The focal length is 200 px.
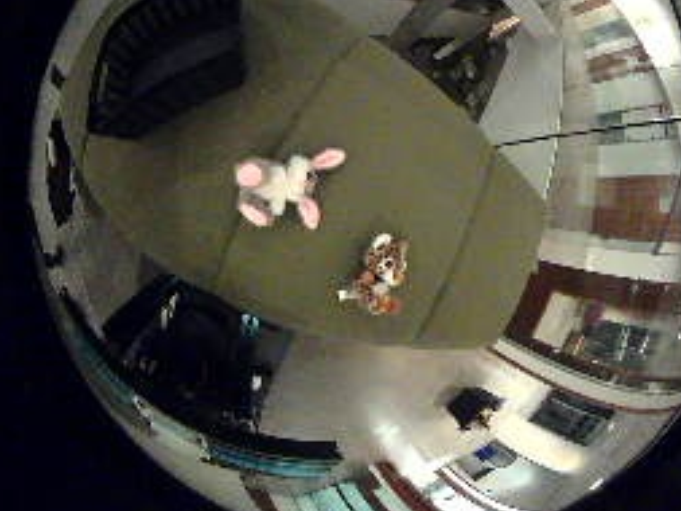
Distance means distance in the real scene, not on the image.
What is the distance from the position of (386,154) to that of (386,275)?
0.274 m

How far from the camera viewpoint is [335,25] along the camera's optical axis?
0.287 m

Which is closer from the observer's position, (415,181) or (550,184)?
(415,181)

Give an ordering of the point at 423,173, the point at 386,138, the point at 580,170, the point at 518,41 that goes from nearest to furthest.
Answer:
the point at 386,138
the point at 423,173
the point at 580,170
the point at 518,41

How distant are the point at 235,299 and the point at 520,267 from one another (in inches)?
40.26

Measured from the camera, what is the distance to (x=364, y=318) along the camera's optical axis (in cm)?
54.4

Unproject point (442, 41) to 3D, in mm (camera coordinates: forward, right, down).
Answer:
(2811, 2439, -5507)

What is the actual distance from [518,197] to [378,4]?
486.0 cm

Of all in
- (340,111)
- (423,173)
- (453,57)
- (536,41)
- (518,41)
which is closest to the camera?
(340,111)

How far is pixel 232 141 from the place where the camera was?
1.158 ft

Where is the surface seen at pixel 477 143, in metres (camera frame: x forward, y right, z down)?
(0.466, 0.426, -0.329)

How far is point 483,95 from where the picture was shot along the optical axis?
2.785 m

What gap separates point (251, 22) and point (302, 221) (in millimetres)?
492

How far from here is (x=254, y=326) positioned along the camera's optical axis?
0.561 meters

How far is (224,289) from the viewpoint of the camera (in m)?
0.456

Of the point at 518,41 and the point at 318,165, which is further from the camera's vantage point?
the point at 518,41

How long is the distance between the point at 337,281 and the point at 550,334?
1.881 metres

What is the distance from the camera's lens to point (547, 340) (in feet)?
3.685

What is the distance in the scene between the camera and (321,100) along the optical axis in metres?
0.356

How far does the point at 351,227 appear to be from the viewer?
45.8cm

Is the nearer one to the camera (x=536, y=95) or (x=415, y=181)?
(x=415, y=181)

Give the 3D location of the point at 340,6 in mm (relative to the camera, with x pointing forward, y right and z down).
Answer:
(1977, -428, -4581)

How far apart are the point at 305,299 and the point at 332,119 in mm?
408
